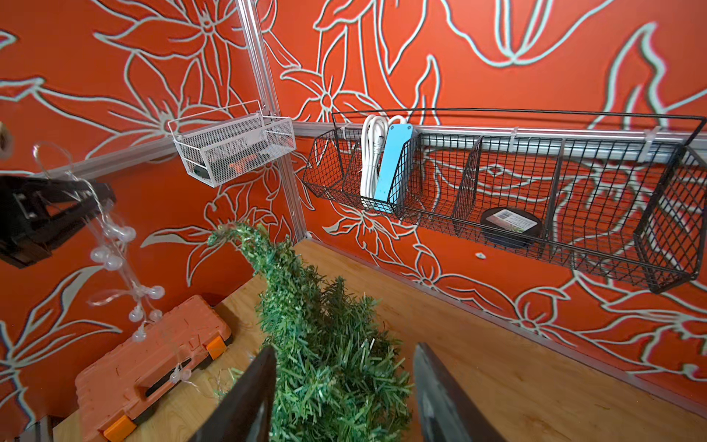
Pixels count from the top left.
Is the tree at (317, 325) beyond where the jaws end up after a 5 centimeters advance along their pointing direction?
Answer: yep
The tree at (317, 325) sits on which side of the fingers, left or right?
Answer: I'd say left.
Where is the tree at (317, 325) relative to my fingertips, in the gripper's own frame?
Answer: It's 2.7 centimeters to the left, 9.7 centimeters down and 9.8 centimeters forward in the gripper's frame.
